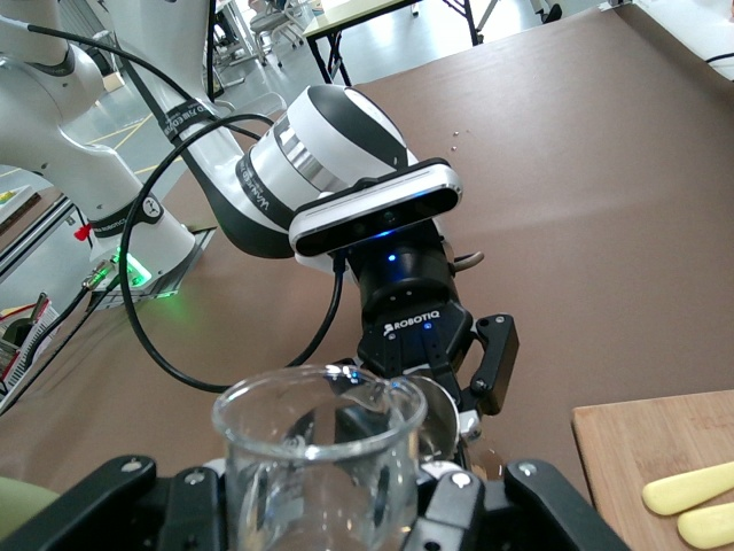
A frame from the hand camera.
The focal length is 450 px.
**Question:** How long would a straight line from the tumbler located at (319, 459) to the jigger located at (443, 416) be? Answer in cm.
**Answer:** 11.8 centimetres

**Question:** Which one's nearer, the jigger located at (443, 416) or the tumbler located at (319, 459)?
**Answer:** the tumbler

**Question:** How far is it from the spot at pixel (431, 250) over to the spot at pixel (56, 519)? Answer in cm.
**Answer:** 24.6 centimetres

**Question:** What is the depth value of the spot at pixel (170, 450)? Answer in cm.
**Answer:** 53.6 centimetres

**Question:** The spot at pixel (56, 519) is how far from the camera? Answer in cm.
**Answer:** 8.6 centimetres

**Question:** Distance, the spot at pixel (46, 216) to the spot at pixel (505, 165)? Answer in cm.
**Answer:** 150.6 centimetres

